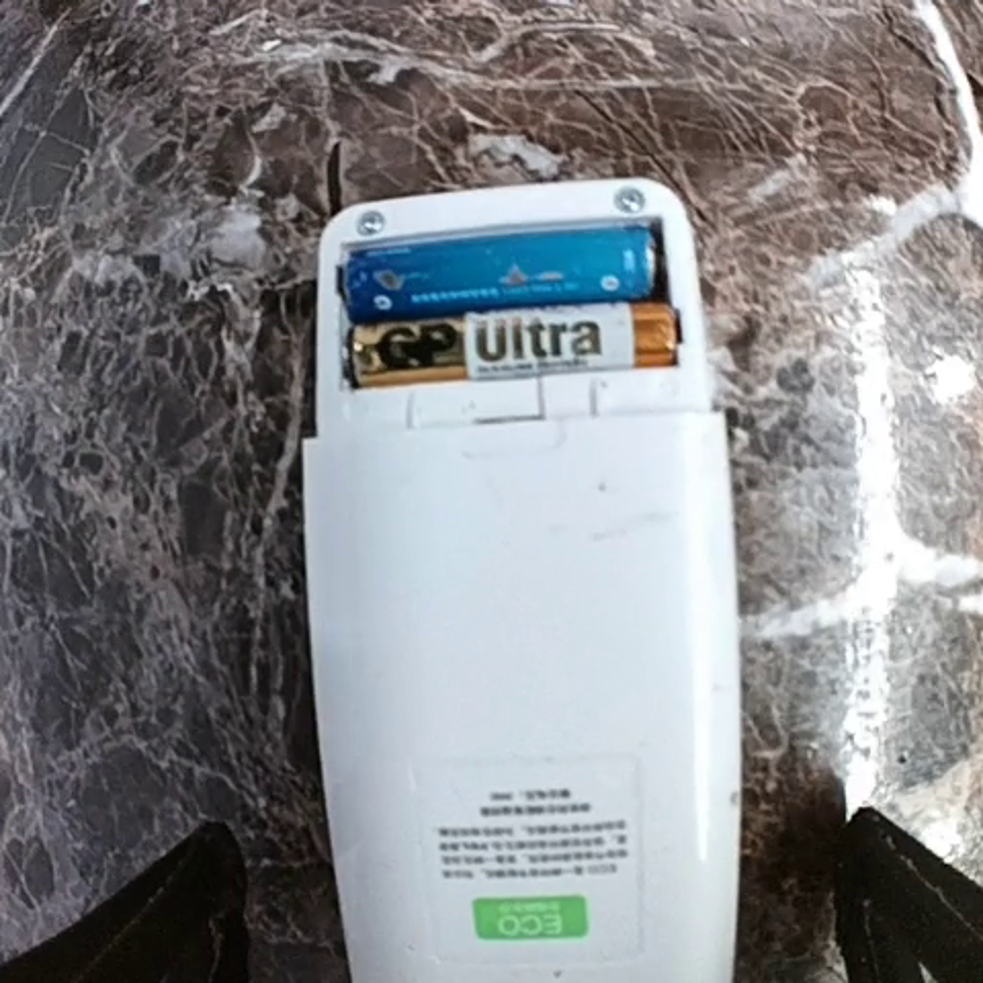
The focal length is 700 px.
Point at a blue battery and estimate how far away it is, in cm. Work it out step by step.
Location: (435, 277)
Opposite edges: (345, 285), (655, 261)
Span in pixels = √((655 − 345)² + (285 − 261)²) = 311 px
Actual span ≈ 4.3 cm
Depth = focal length × actual span / span in pixels = 700 × 4.3 / 311 = 9.7 cm
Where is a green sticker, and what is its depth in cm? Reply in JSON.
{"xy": [504, 920], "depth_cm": 8.1}
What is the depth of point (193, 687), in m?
0.104
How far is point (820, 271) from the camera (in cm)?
10.1
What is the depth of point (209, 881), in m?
0.079
